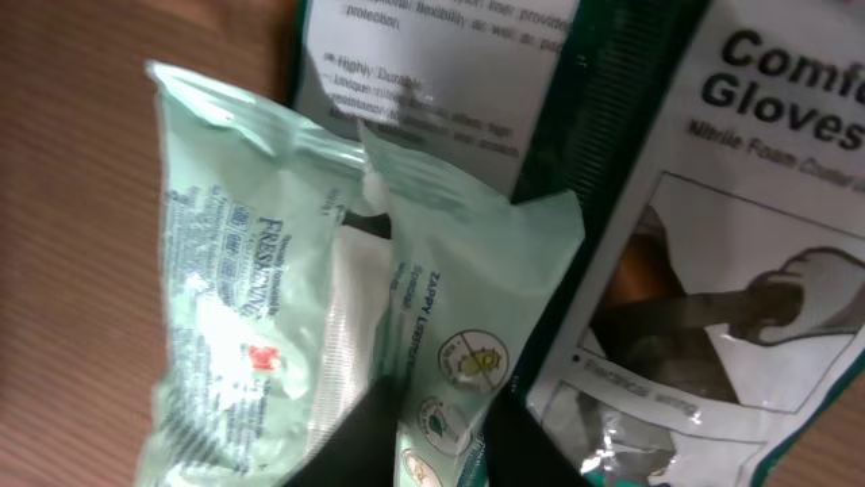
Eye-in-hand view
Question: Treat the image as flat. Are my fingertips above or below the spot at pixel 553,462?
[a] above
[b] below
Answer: a

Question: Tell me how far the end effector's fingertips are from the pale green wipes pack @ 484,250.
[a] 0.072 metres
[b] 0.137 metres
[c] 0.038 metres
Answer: c

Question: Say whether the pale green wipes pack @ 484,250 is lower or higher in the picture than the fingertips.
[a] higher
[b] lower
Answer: a

